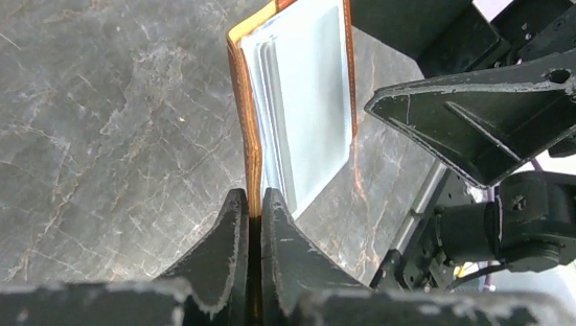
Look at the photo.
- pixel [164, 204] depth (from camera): 30 centimeters
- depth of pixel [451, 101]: 21 centimeters
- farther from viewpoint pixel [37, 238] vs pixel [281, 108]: Pixel [37, 238]
